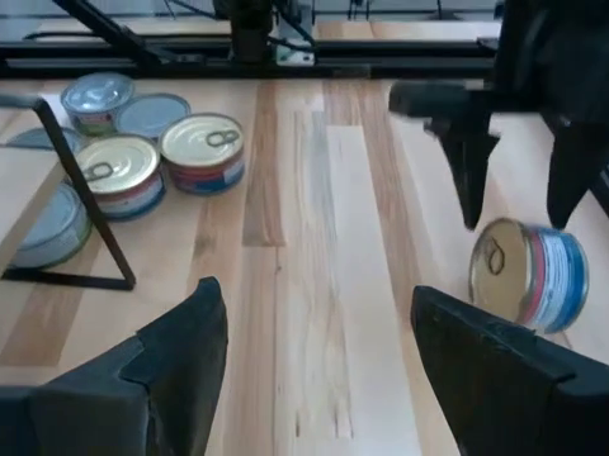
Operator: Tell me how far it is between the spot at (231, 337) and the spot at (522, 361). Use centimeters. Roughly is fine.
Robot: approx. 28 centimeters
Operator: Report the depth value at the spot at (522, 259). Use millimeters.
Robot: approx. 285 millimeters
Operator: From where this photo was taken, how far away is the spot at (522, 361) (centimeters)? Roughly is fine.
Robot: approx. 7 centimeters
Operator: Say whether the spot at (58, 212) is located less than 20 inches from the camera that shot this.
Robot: yes
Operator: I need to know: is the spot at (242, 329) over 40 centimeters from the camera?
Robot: no
